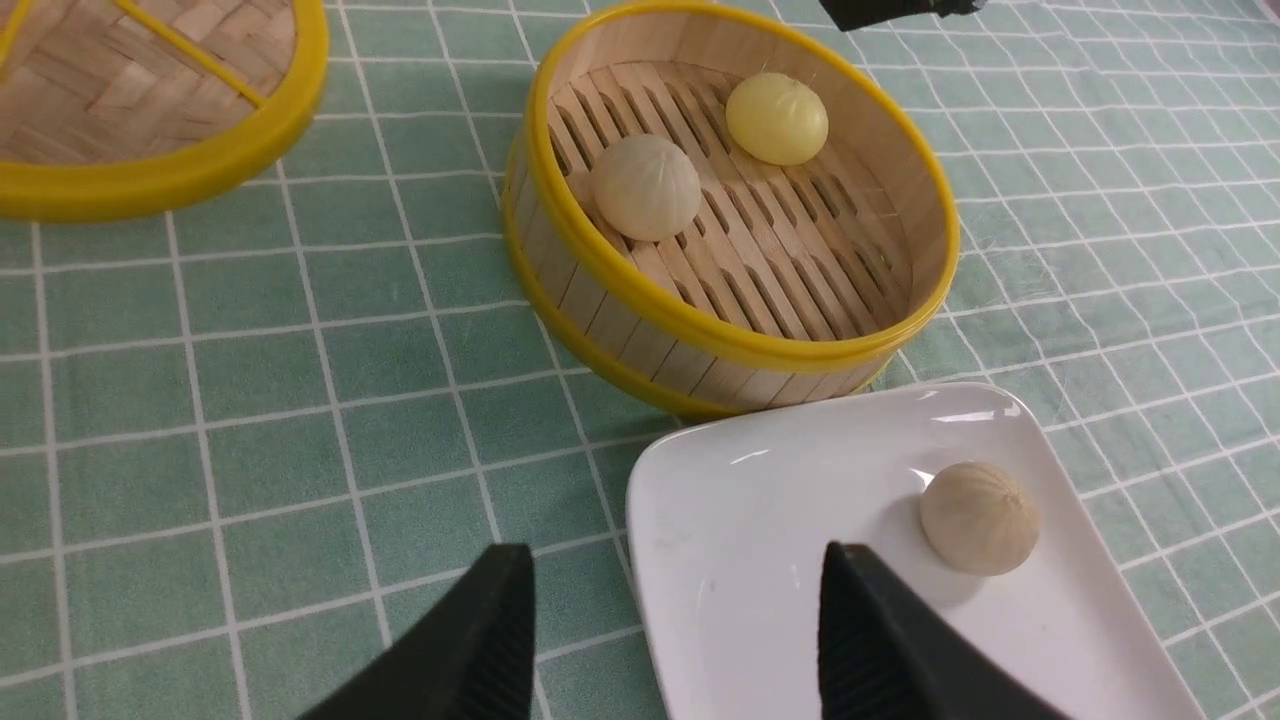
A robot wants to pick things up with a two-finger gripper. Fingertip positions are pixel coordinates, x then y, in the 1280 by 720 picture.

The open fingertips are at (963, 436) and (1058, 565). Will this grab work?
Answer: No

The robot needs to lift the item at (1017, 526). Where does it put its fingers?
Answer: [[912, 464], [1011, 600]]

